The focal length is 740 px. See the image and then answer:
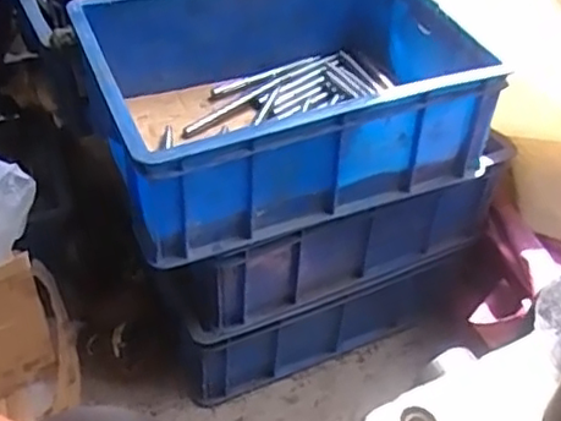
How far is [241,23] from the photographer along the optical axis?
2.900ft

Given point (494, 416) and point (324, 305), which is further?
point (324, 305)

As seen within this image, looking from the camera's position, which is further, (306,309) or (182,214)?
(306,309)

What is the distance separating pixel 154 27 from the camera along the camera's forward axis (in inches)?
33.00

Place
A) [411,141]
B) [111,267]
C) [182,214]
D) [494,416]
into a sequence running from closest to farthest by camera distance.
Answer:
[494,416], [182,214], [411,141], [111,267]

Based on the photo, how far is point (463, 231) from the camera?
3.048 ft

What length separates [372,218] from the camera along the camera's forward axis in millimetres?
815

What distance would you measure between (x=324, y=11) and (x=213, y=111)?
190 millimetres

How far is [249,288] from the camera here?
82.2cm

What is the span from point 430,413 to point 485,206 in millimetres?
515

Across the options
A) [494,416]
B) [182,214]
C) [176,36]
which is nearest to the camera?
[494,416]

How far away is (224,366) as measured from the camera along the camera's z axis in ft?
2.906

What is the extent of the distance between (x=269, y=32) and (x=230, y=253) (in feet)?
1.038

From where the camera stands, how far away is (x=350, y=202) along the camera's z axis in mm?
781

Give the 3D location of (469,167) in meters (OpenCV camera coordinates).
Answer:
(0.208, -0.048, 0.816)

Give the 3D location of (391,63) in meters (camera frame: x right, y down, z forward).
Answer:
(0.138, -0.183, 0.917)

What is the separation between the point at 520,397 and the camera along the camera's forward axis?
0.465 metres

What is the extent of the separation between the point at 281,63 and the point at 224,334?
0.356 m

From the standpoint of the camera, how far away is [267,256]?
31.39 inches

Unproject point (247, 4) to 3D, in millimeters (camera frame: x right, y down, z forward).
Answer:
(-39, -245, 875)

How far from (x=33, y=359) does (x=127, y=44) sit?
1.189 ft

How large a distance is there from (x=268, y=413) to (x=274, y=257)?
24.5 centimetres

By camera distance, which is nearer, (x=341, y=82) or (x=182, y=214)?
(x=182, y=214)
